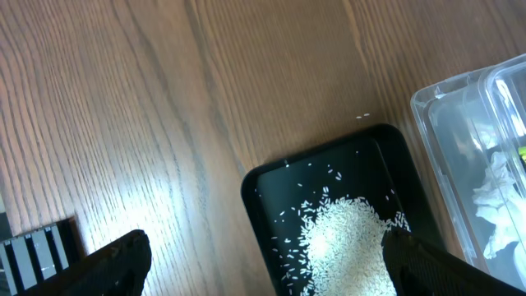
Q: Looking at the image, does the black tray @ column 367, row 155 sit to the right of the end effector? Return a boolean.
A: true
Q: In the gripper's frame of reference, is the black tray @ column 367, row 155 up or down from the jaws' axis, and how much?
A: 77 mm down
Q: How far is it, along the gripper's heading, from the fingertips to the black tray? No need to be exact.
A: around 216 mm
